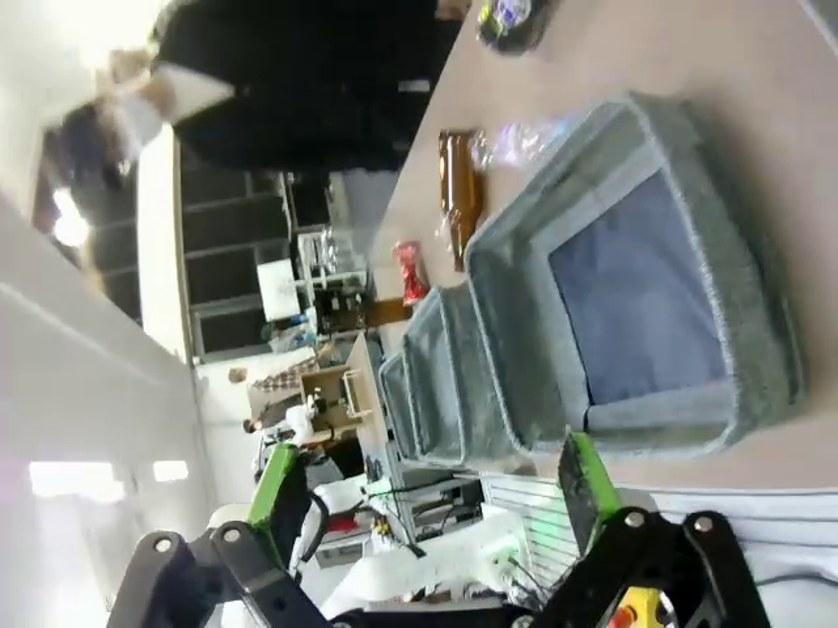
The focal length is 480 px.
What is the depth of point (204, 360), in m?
6.190
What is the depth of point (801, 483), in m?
0.230
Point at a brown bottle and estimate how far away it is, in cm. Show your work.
Location: (461, 182)
Endpoints: (441, 201), (482, 199)
Apparent size = sqrt((482 - 441)**2 + (201 - 199)**2) = 41 px
Physical size ~ 5.5 cm
Distance from the camera = focal length * physical size / apparent size = 480 * 5.5 / 41 = 64.4 cm
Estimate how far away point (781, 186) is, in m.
0.221
